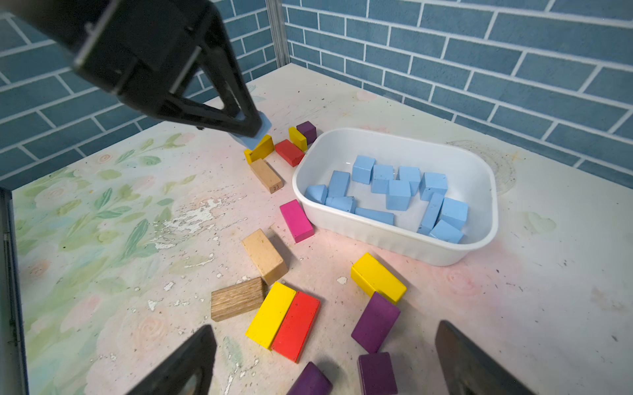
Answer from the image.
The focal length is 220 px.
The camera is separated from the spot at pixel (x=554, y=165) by 38 cm.
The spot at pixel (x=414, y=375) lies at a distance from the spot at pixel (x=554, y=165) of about 41 cm.
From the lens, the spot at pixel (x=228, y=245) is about 32 cm away.
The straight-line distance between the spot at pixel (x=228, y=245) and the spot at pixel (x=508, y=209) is 41 cm.
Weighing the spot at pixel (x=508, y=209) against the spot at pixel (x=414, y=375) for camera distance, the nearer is the spot at pixel (x=414, y=375).
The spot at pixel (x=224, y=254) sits 31 cm from the camera.
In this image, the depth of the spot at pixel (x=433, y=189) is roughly 33 cm.
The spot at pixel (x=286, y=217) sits 33 cm from the camera.
